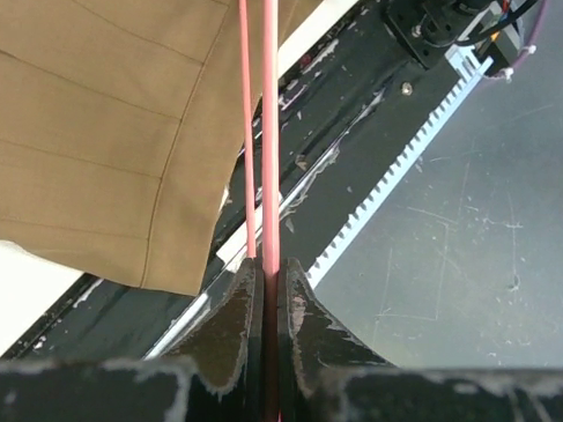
What's the additional depth of the spot at pixel column 465, row 78 compared with the spot at pixel column 146, row 294, in metres?
0.139
From where this photo was taken, how far away is the spot at pixel column 156, row 56, in metres?
0.329
Calculate the distance from the spot at pixel column 146, row 294 to the spot at pixel column 118, row 242. (in metres)
0.050
So how far is the spot at pixel column 465, row 78 from the spot at pixel column 156, row 56, in metres?
0.304
